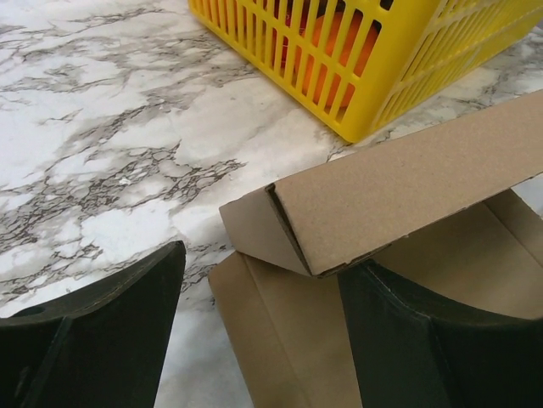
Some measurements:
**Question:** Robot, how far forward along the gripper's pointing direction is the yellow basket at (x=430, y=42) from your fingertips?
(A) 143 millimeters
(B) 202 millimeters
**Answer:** A

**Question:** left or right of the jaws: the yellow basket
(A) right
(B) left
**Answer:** A

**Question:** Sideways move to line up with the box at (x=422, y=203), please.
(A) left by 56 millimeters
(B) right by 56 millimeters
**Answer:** B

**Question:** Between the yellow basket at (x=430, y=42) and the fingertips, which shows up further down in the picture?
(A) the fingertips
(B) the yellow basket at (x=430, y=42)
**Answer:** A

